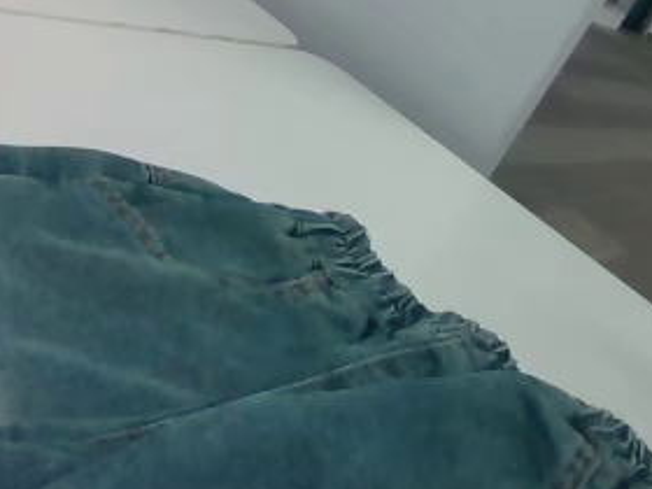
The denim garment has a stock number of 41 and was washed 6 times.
(1) Which object has the greater depth, the point at (x=450, y=33) or the point at (x=604, y=369)?
Solution: the point at (x=450, y=33)
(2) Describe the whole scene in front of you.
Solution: A blue denim garment with gathered, elasticated edging lies on a smooth white surface. Past the edge of that surface, a brownish-grey floor is visible in the upper right.
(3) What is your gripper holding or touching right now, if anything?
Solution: No gripper is visible in this view, and nothing can be seen being held.
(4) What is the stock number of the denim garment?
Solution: The denim garment's stock number is 41.
(5) What's the distance to the waist at (x=469, y=343) from the camera position in inches?
Solution: 21.4 inches
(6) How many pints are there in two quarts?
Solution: There are four pints in two quarts.
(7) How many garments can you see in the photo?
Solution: Just one.
